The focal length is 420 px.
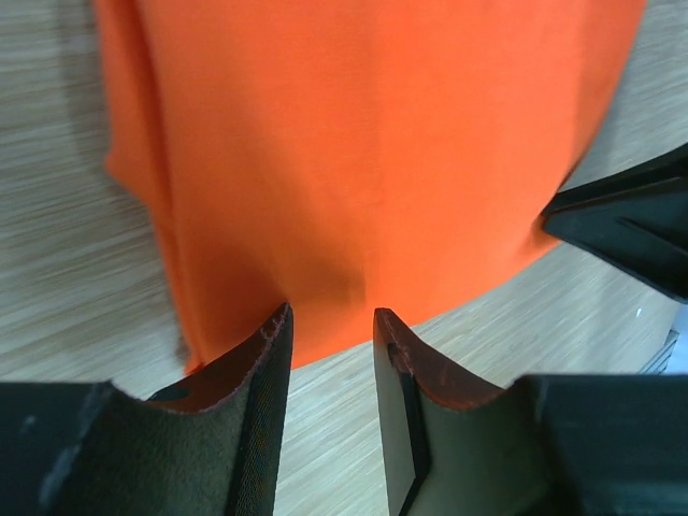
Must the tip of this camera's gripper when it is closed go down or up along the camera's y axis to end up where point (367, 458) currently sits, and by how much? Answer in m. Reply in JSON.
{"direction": "down", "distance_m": 0.100}

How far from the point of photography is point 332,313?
18.3 cm

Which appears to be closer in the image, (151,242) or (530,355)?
(151,242)

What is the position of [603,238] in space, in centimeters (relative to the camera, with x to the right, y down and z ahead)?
(13.9, -1.2, 22.5)

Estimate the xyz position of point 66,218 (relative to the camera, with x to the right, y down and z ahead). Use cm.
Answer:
(-7.7, -1.1, 11.5)

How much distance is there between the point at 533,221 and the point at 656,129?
0.180 meters

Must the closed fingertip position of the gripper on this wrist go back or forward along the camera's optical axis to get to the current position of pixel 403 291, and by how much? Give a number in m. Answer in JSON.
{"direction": "forward", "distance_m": 0.056}

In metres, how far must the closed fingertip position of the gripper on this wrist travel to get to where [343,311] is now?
0.037

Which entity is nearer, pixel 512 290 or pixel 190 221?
pixel 190 221

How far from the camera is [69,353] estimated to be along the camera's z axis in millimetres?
128

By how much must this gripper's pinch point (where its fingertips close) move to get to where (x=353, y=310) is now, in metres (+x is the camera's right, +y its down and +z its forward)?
(0.007, 0.004, 0.040)

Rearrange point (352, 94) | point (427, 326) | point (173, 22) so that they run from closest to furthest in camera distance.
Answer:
point (173, 22)
point (352, 94)
point (427, 326)

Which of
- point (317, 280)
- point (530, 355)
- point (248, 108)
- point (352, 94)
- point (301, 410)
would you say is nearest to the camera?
point (248, 108)

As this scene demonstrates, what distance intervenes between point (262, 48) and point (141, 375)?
0.115 metres

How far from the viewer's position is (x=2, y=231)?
4.23 inches

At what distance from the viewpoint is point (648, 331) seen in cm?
54.9

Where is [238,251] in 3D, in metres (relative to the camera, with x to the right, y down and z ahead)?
(-0.037, -0.003, 0.145)

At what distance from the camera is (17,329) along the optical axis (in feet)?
0.385

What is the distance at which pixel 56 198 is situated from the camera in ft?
0.366

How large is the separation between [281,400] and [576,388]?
0.305 ft

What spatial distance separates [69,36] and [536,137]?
208mm

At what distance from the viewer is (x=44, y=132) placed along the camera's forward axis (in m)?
0.105

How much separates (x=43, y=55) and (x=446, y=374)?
0.118 m

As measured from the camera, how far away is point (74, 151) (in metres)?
0.110

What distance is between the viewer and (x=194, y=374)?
8.6 cm

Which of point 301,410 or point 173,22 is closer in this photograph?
point 173,22

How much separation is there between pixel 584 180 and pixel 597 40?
0.303 ft
